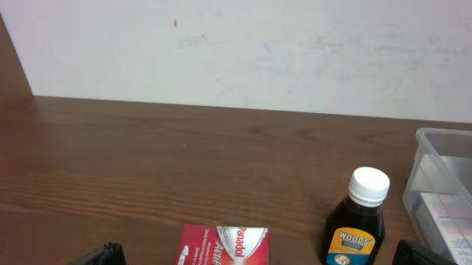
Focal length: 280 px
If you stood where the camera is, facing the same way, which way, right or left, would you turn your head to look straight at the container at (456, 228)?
Right
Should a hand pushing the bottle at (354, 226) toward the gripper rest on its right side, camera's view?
Yes
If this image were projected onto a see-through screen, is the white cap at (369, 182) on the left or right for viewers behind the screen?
Left
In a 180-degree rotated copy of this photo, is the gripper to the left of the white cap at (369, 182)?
No
